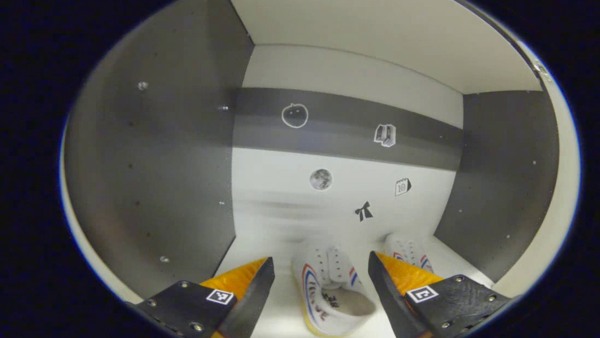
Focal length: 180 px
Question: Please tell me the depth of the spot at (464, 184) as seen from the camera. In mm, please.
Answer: 280 mm.

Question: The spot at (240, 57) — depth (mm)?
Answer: 229 mm.

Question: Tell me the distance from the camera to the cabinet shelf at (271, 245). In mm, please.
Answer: 336 mm.

